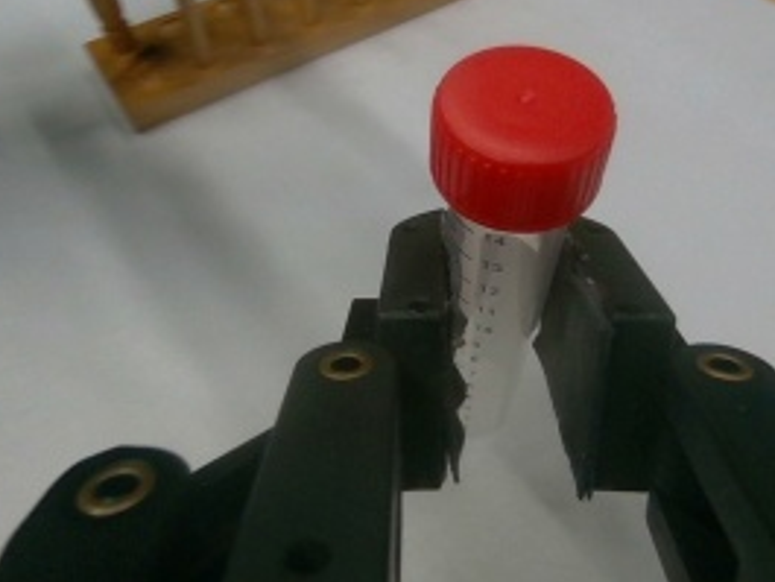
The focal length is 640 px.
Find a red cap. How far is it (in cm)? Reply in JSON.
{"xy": [524, 115], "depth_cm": 6.5}
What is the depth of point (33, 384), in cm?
22.5
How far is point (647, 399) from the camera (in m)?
0.08
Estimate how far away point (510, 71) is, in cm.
6.9
